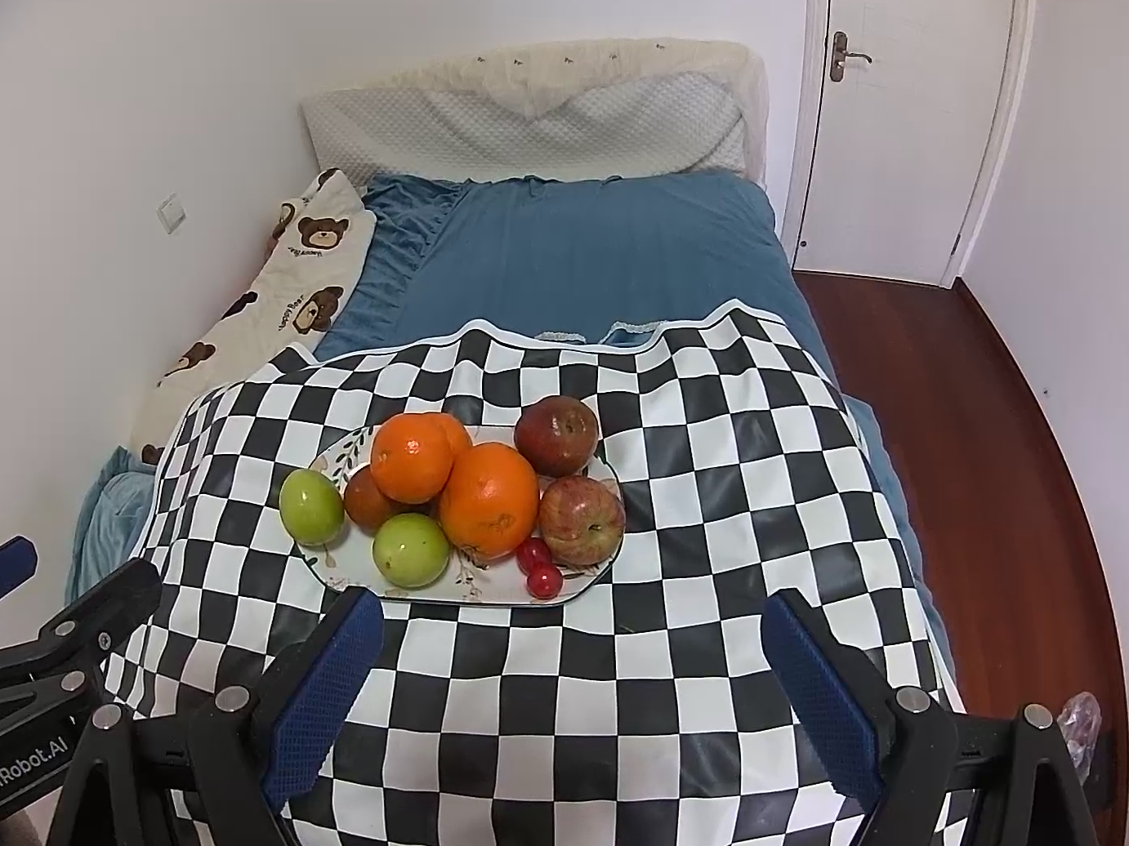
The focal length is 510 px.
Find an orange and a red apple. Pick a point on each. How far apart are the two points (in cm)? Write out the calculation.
Orange: at (489, 497), depth ~ 34.9 cm
Red apple: at (580, 516), depth ~ 35.4 cm
Gap in the image plane ~ 6.5 cm
Depth gap = 35.4 - 34.9 = 0.5 cm
Distance = sqrt(gap in the image plane**2 + depth gap**2) = sqrt(6.5**2 + 0.5**2) = 6.5 cm
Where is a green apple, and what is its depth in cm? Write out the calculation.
Pixel: (412, 549)
Edges: (393, 516), (427, 584)
Size in pixels = sqrt((427 - 393)**2 + (584 - 516)**2) = 76 px
True size ~ 5.5 cm
Depth = focal length * true size / size in pixels = 510 * 5.5 / 76 = 36.9 cm
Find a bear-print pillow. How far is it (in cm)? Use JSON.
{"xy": [321, 236], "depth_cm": 121.5}
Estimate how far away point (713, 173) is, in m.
1.403
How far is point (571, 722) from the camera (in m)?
0.291
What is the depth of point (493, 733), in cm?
29.1
